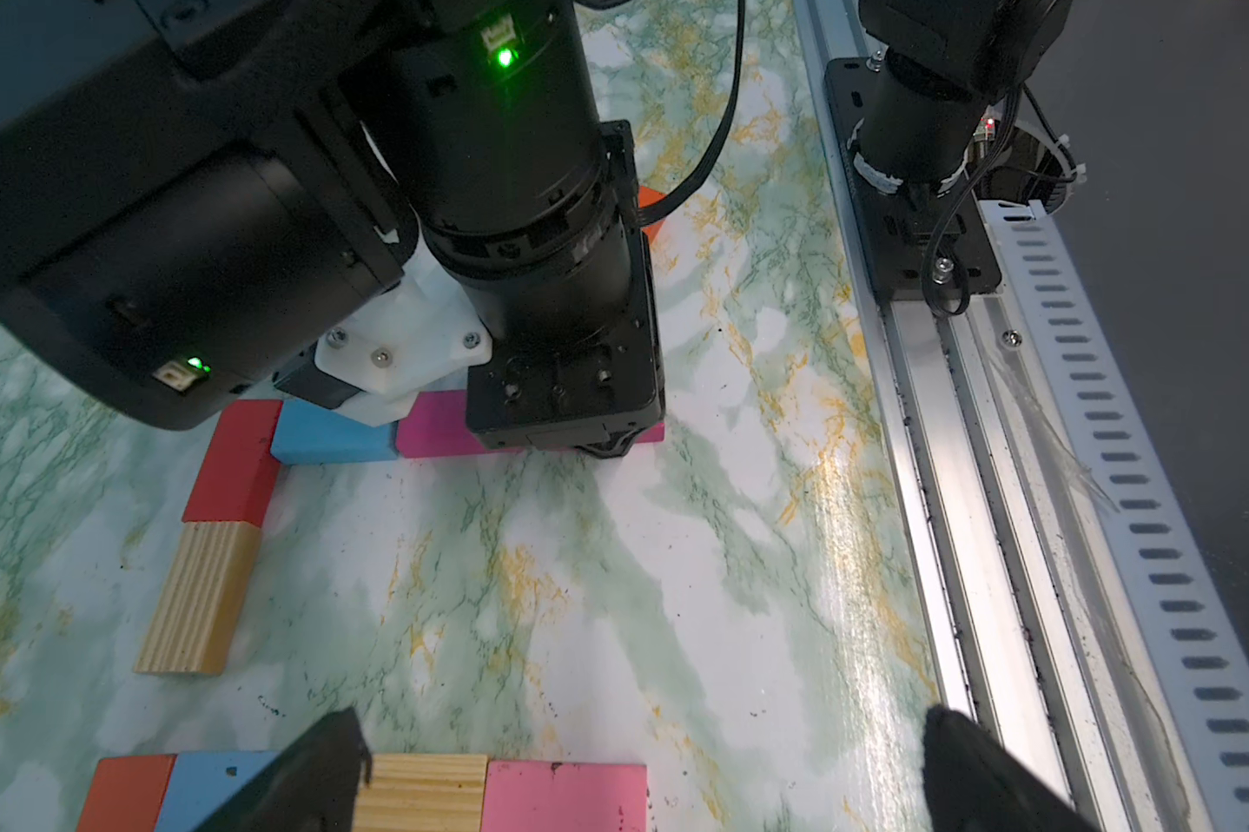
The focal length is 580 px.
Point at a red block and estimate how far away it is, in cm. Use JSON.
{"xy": [240, 467], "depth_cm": 27.9}
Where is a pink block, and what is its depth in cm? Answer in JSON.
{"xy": [564, 810], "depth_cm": 21.3}
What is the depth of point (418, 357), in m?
0.211
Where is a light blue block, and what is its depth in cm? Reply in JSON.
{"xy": [320, 438], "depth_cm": 28.5}
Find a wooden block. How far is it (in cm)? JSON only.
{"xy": [188, 641], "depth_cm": 24.4}
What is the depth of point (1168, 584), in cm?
25.8
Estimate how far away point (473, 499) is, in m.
0.285
